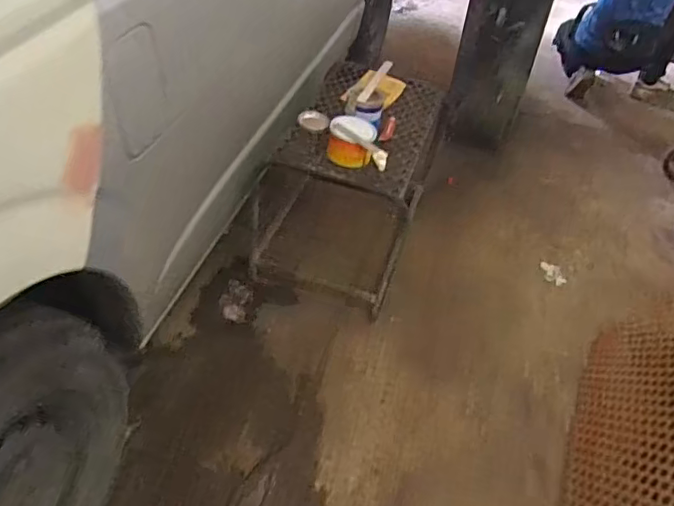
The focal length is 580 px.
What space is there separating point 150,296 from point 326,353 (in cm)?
63.2

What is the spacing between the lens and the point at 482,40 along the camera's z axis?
2.305m

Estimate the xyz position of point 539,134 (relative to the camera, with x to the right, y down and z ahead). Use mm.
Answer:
(947, -554, 2696)

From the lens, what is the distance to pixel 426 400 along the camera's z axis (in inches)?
64.05

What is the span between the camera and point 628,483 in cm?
125.8

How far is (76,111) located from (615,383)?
1435 mm

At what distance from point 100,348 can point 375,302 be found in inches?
36.18

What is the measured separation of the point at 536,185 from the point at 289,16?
122.9cm

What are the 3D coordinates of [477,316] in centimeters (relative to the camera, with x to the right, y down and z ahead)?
(45.0, 20.4, 184.8)

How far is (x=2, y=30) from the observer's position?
0.693 metres

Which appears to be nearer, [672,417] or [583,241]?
[672,417]

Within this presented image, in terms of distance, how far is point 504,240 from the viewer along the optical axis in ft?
7.092

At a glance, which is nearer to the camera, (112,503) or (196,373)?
(112,503)

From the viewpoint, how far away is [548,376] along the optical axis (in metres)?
1.738

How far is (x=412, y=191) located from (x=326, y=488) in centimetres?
115.5

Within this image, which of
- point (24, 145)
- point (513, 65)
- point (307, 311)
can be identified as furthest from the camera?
point (513, 65)

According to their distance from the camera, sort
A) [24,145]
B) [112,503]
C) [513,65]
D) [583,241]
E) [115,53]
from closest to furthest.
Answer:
1. [24,145]
2. [115,53]
3. [112,503]
4. [583,241]
5. [513,65]

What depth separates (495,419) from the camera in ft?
5.168

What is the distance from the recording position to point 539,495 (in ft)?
4.780

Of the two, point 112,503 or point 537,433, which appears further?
point 537,433

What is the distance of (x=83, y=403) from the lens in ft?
3.656

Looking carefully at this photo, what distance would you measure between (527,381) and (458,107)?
4.178 feet

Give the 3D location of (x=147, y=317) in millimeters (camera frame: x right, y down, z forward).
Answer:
(-427, 145, 1301)
